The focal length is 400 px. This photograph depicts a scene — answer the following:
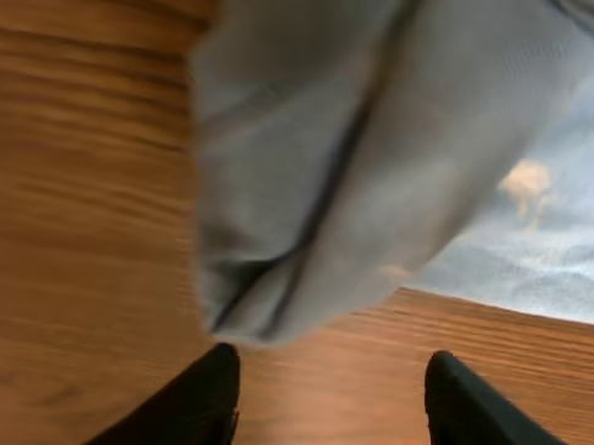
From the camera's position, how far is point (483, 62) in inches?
3.24

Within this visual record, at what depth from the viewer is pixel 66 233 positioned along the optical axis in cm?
13.3

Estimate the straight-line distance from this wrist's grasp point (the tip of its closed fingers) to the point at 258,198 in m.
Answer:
0.046

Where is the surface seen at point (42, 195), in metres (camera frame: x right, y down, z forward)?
(-0.074, -0.008, 0.125)

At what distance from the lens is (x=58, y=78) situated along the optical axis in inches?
4.05

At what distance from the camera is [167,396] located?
0.069 metres

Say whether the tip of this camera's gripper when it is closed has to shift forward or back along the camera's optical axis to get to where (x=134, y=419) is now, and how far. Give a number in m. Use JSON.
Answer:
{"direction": "back", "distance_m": 0.033}

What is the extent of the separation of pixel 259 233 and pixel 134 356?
95 millimetres

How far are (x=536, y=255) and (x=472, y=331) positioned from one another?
0.127 feet

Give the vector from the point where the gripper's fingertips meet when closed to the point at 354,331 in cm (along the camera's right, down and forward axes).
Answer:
(1.3, 0.6, 4.9)

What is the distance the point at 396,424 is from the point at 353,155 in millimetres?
139

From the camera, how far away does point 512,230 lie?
109 millimetres

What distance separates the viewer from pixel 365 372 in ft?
0.518

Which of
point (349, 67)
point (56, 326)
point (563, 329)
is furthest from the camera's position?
point (56, 326)

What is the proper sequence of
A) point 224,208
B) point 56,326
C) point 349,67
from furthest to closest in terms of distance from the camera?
point 56,326, point 224,208, point 349,67

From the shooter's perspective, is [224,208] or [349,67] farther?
[224,208]

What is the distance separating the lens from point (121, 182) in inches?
4.66

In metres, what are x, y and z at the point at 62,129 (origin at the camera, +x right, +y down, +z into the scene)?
(-0.061, -0.024, 0.111)

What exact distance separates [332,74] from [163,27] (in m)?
0.039

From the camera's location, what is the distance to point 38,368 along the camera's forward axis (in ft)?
0.595

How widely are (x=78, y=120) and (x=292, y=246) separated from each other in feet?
0.210

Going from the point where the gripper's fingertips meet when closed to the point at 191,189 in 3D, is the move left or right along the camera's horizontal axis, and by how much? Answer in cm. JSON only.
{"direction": "left", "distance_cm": 3.8}

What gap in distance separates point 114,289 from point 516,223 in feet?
0.434

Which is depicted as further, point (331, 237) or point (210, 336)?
point (210, 336)

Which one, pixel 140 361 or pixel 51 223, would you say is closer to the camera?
pixel 51 223

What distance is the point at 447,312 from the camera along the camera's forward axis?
0.133 meters

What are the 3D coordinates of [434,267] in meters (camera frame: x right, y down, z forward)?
(0.043, 0.014, 0.121)
